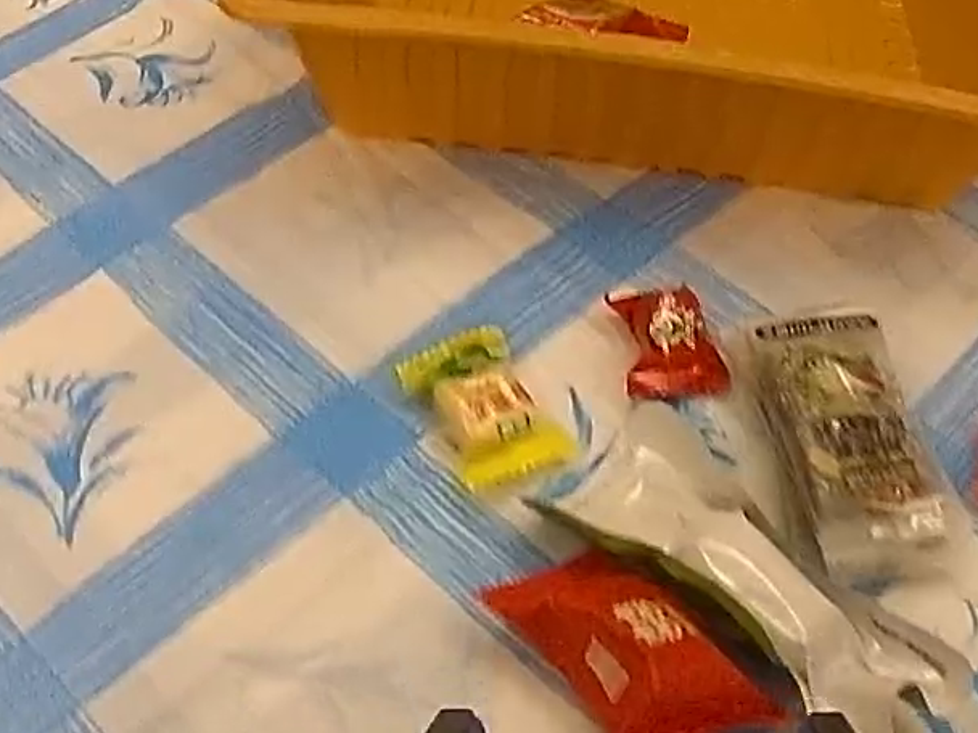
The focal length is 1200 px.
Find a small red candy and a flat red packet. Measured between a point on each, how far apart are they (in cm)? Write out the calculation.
Small red candy: pixel (669, 341), depth ≈ 33.4 cm
Flat red packet: pixel (634, 651), depth ≈ 26.0 cm
Offset in the image plane ≈ 7.5 cm
Depth offset = 33.4 - 26.0 = 7.4 cm
Straight-line distance = √(offset in the image plane² + depth offset²) = √(7.5² + 7.4²) = 10.5 cm
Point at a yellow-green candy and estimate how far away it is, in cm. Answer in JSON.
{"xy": [484, 413], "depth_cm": 31.6}
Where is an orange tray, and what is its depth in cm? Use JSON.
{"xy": [417, 89], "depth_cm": 36.6}
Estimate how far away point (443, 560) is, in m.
0.301
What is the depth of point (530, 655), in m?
0.288
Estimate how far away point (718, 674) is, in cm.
26.4
